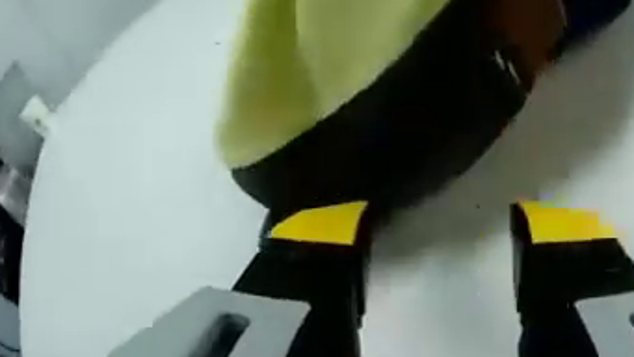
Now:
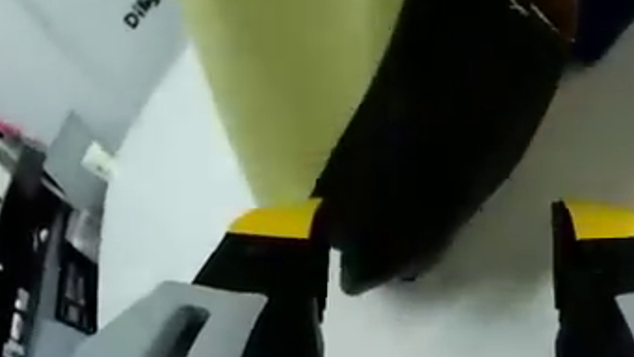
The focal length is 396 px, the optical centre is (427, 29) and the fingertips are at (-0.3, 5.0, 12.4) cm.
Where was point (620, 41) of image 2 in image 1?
[571, 48]
